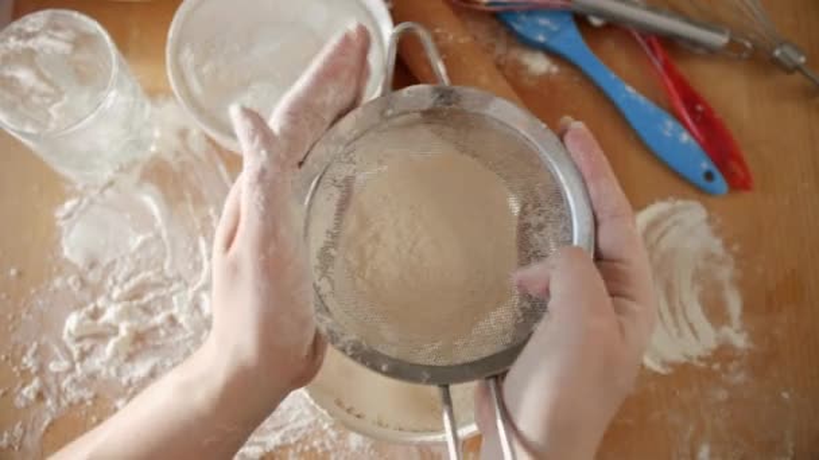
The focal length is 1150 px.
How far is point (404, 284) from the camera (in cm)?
63.9
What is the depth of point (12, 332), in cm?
69.6
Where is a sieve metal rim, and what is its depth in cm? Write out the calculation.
Position in the image: (472, 106)
Edge pixels: (404, 378), (469, 88)
Span in pixels = √((469 − 404)² + (378 − 88)²) = 297 px
Actual span ≈ 16.4 cm
Distance = focal length × actual span / span in pixels = 1150 × 16.4 / 297 = 63.5 cm
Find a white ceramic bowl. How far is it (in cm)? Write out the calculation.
Position in the image: (387, 404)
Edge pixels: (310, 384), (477, 428)
Span in pixels = √((477 − 310)² + (428 − 384)²) = 173 px
Actual span ≈ 9.9 cm
Distance = focal length × actual span / span in pixels = 1150 × 9.9 / 173 = 65.8 cm
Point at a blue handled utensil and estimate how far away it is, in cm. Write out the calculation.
Position in the image: (621, 96)
Edge pixels: (503, 12), (726, 190)
Span in pixels = √((726 − 503)² + (190 − 12)²) = 285 px
Actual span ≈ 18.0 cm
Distance = focal length × actual span / span in pixels = 1150 × 18.0 / 285 = 72.6 cm
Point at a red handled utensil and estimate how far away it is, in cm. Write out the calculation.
Position in the image: (698, 116)
Edge pixels: (636, 31), (749, 188)
Span in pixels = √((749 − 636)² + (188 − 31)²) = 193 px
Actual span ≈ 12.3 cm
Distance = focal length × actual span / span in pixels = 1150 × 12.3 / 193 = 73.3 cm
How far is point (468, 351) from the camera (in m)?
0.628
